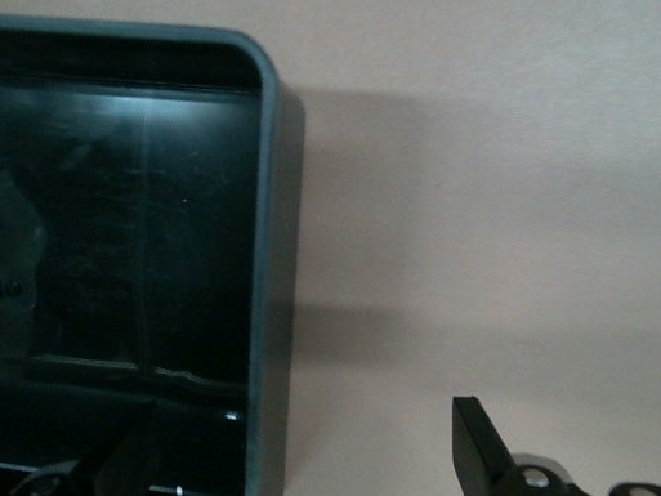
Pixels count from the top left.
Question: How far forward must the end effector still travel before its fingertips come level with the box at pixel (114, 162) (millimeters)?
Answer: The box at pixel (114, 162): 83 millimeters.

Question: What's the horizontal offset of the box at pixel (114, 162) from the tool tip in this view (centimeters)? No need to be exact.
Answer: Looks like 10 centimeters to the left.

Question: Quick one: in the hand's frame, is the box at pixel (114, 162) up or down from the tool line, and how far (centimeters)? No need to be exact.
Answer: Move the gripper 8 centimeters up.

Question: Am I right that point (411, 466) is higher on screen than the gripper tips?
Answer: No.

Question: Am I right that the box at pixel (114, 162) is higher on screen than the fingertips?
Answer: Yes.

